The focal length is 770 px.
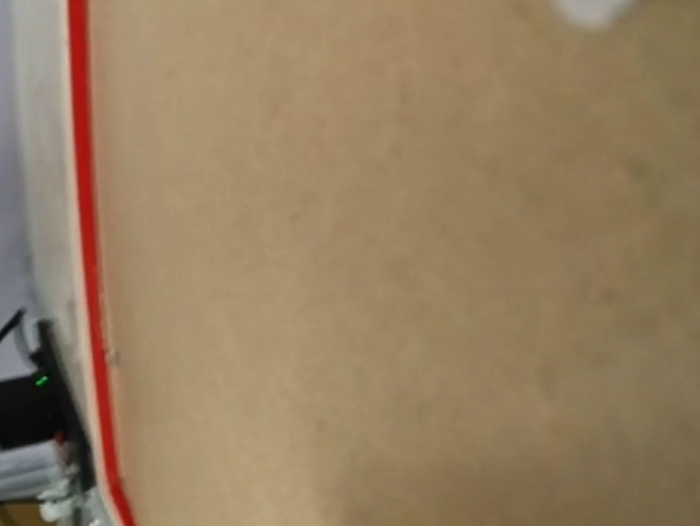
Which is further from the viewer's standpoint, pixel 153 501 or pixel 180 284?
pixel 153 501

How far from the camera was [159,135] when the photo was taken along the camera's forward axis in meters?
0.219

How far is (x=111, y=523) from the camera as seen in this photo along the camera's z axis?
52.6 centimetres

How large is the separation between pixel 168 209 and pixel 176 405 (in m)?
0.068

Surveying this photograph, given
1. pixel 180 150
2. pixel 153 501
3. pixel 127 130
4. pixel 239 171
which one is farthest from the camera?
pixel 153 501

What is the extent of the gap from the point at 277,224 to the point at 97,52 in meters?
0.179

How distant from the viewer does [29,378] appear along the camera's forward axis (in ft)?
2.093

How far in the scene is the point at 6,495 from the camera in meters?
0.842

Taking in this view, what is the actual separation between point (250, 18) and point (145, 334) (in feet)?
0.498

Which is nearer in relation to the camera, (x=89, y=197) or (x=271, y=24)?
(x=271, y=24)

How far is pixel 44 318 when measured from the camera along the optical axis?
29.05 inches

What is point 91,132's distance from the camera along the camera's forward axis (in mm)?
326

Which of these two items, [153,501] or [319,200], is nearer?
[319,200]

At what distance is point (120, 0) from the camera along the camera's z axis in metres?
0.248

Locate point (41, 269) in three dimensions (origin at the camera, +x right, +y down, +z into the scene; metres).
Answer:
(-0.287, 0.007, 0.689)

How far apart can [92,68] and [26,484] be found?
0.715 m

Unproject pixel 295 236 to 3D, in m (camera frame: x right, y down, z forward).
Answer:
(-0.010, -0.005, 0.147)

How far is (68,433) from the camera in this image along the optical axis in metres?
0.610

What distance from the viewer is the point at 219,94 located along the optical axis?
17.2 cm

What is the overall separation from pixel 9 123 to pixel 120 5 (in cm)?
56.3

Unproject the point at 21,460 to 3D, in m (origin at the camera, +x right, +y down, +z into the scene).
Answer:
(-0.384, 0.234, 0.851)

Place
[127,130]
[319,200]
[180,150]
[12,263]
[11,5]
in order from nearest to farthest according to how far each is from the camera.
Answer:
[319,200] < [180,150] < [127,130] < [11,5] < [12,263]

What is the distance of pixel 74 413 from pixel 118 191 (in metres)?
0.385
